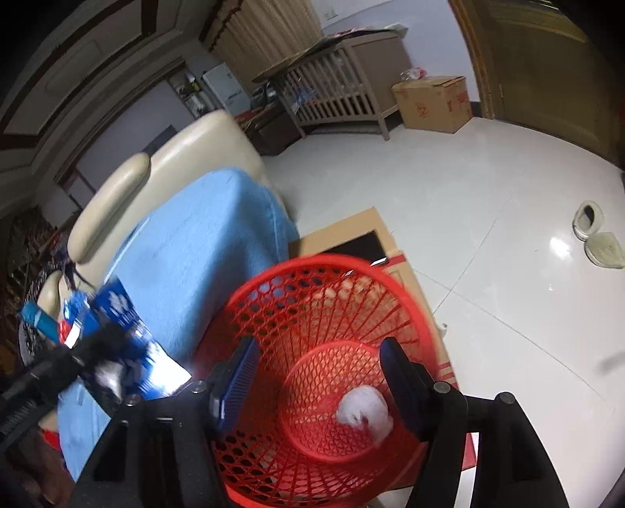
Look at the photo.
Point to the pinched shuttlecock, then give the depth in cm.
The camera can't see the pinched shuttlecock from here.
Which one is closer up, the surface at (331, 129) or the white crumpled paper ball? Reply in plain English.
The nearer one is the white crumpled paper ball.
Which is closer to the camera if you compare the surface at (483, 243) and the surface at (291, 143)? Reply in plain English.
That's the surface at (483, 243).
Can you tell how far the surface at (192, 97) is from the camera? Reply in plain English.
About 322.3 cm from the camera.
